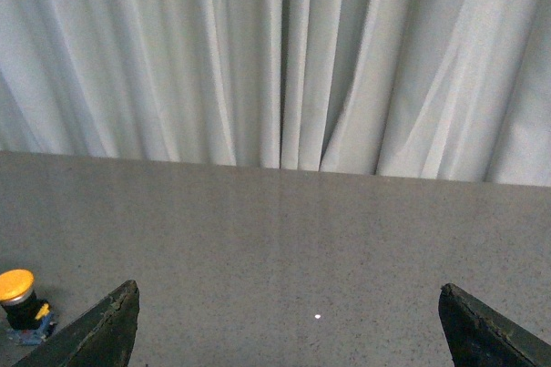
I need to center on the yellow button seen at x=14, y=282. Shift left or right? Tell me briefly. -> Left, as far as I can tell.
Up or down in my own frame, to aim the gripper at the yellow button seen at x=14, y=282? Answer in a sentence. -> It's down.
